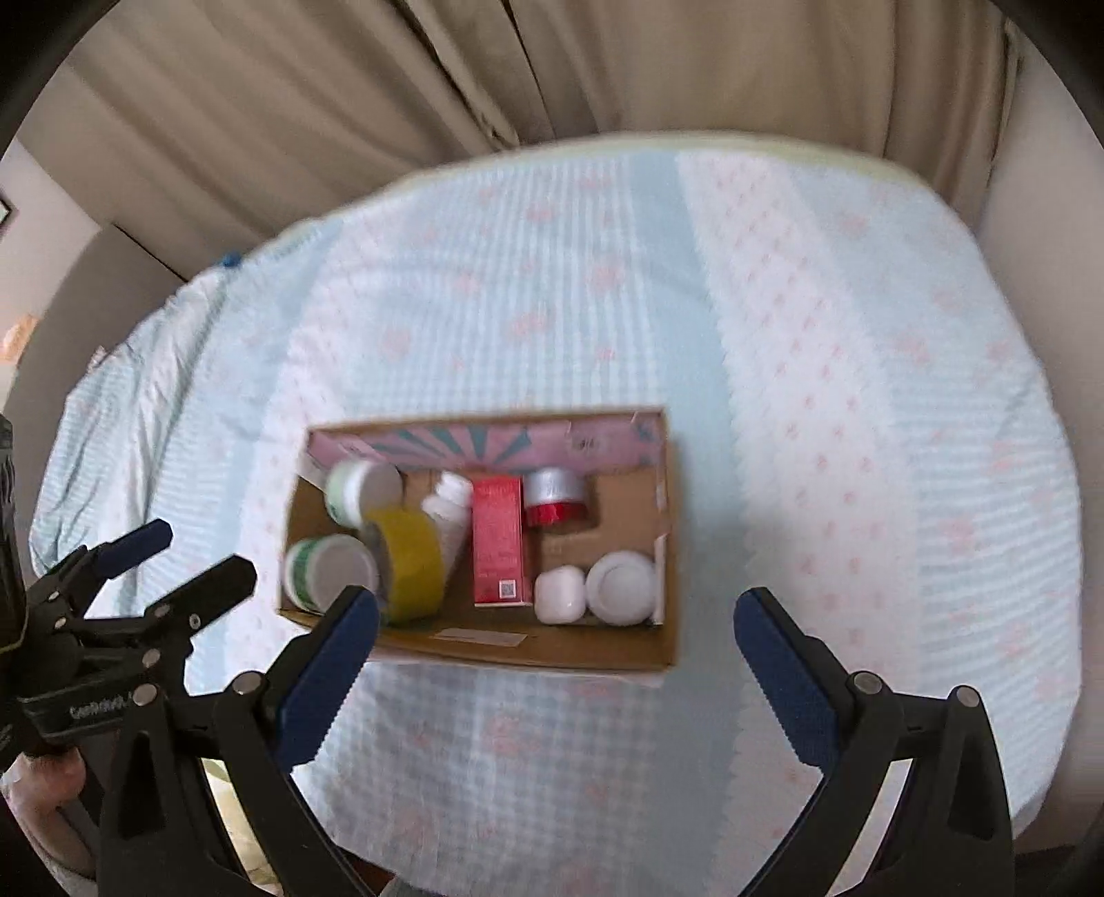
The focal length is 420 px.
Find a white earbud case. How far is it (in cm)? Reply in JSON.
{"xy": [560, 595], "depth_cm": 31.5}
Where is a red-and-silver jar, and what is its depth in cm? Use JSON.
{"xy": [557, 493], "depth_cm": 33.0}
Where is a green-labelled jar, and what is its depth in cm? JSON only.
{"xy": [323, 566], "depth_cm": 26.1}
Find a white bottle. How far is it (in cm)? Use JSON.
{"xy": [453, 513], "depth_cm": 35.2}
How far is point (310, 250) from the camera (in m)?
0.648
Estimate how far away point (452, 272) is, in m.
0.506
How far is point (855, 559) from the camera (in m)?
0.291
